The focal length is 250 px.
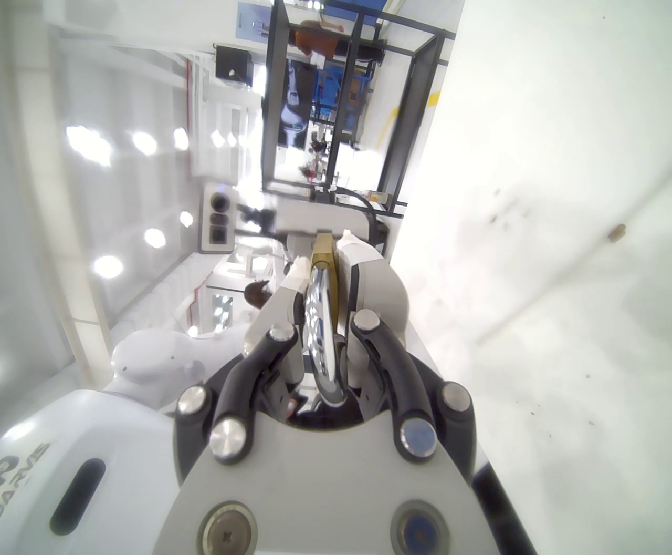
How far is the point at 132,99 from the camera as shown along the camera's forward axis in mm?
3587

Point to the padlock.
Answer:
(324, 263)

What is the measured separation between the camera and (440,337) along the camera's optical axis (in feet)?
1.236

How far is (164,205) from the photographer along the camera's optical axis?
4540 mm

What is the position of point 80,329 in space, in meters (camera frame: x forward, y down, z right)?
(2.987, 0.779, -3.119)

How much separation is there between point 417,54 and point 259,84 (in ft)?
13.977

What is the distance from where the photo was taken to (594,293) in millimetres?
178

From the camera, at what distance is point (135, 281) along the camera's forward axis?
4.060 meters

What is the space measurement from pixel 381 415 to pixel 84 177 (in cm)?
447.6

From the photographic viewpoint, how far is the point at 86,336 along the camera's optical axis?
303.6 centimetres

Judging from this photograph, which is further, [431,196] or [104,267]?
[104,267]

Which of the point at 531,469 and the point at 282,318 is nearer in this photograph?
the point at 282,318

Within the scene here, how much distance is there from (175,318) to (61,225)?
253.9cm

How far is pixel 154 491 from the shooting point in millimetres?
243

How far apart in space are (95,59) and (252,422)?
5.019m

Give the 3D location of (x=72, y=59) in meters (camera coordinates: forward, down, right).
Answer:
(2.682, -2.517, -3.100)

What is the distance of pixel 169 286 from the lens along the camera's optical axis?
476.2 centimetres

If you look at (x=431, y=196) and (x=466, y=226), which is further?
(x=431, y=196)
